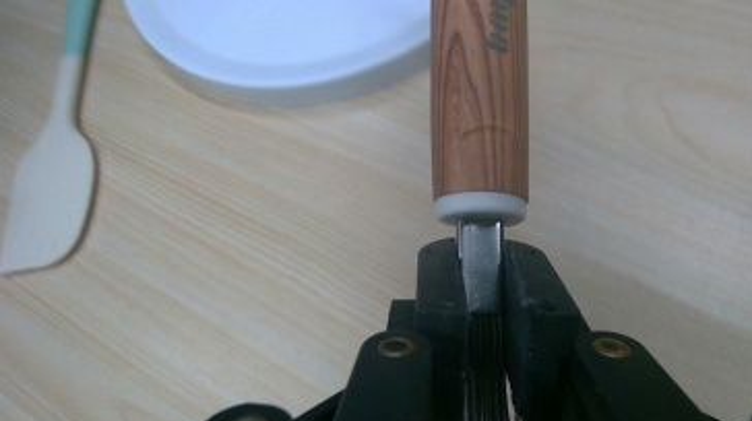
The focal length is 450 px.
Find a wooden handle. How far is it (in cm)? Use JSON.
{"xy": [478, 25], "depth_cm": 8.8}
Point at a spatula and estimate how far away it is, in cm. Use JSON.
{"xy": [52, 188], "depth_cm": 19.8}
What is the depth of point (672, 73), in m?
0.17
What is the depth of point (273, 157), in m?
0.19
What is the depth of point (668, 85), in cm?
16.5
